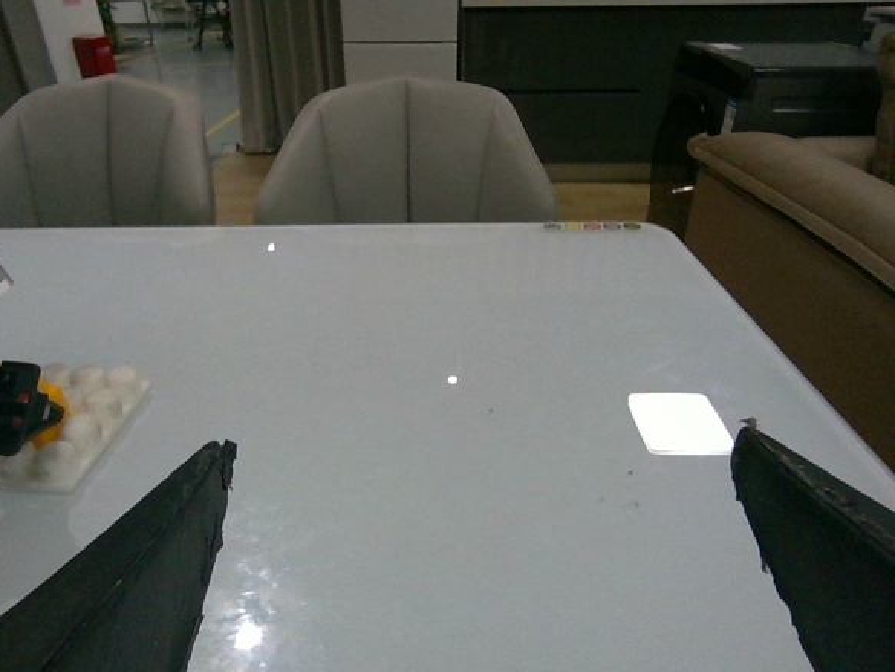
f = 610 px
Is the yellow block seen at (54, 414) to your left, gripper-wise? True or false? True
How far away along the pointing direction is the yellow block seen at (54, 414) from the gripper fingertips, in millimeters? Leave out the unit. 277
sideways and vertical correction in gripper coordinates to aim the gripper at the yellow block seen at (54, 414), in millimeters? left by 273, then down by 223
